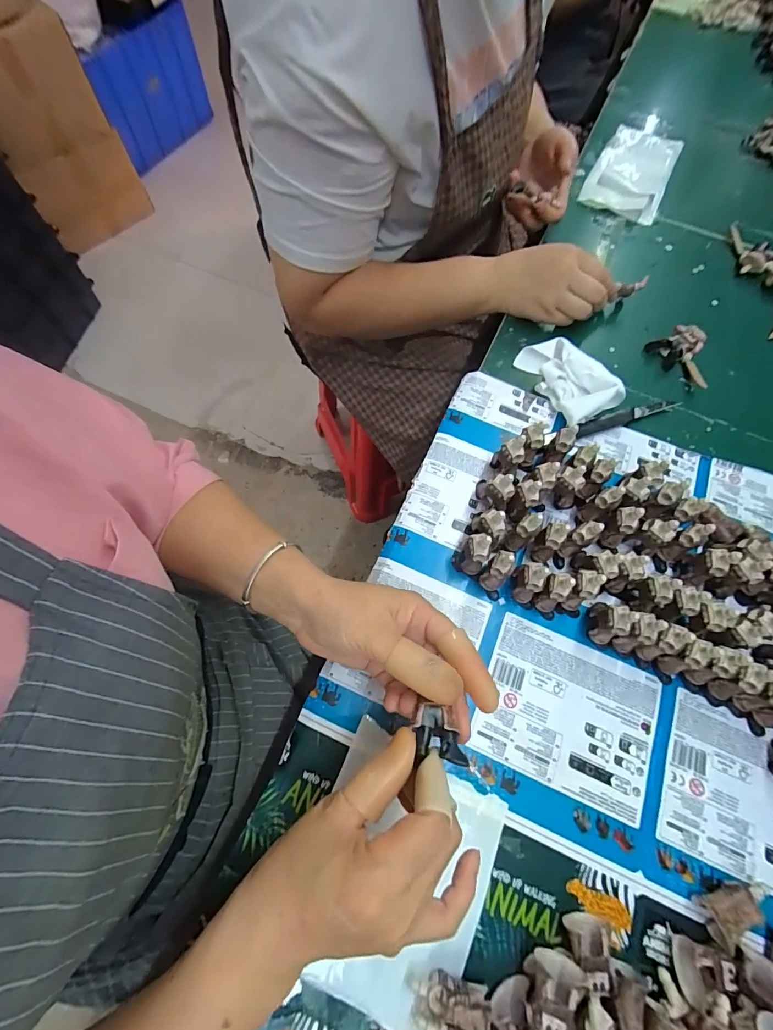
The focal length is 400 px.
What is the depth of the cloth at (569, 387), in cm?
42.0
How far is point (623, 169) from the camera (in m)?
0.56
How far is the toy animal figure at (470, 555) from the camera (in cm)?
32.9
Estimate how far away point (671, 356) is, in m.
0.43
